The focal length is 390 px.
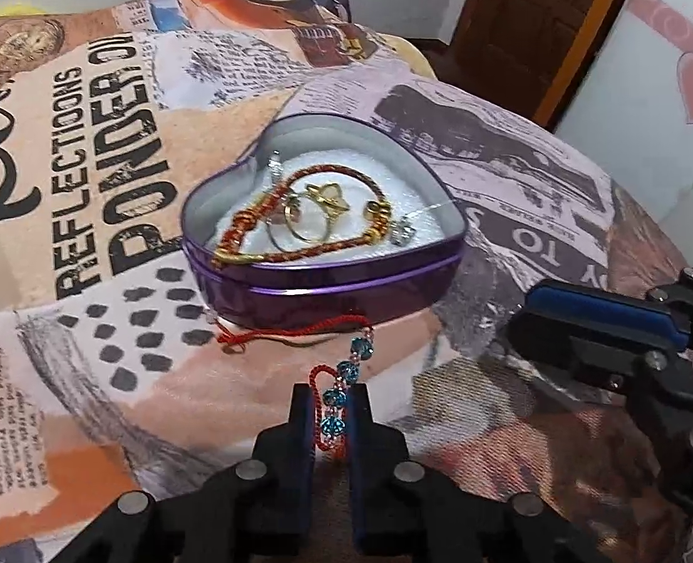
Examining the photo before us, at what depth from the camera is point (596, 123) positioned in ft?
3.01

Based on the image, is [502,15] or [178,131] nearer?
[178,131]

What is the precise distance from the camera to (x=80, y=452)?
0.278 ft

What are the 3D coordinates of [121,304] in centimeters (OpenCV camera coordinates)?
(-8.9, 0.8, 13.4)

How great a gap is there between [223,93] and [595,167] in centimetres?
29.7

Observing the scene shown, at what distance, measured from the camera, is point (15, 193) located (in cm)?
15.3

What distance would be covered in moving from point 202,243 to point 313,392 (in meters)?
0.06

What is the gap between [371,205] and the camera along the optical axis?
0.481 ft

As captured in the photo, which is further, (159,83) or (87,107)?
(159,83)

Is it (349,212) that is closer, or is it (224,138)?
(349,212)

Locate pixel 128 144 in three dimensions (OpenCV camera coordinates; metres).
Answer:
(-0.127, -0.082, 0.190)

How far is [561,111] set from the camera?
1.00m

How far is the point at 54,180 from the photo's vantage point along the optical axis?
166 millimetres

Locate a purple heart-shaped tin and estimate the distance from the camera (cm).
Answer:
[332, 297], 12.2 cm

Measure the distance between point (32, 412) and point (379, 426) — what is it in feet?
0.36

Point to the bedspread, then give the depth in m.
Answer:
(18,272), 0.128 m

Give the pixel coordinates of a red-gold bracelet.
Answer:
(306, 228)

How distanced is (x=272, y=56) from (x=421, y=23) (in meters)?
1.95

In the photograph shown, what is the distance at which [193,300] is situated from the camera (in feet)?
0.46

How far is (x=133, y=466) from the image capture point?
9.0 cm
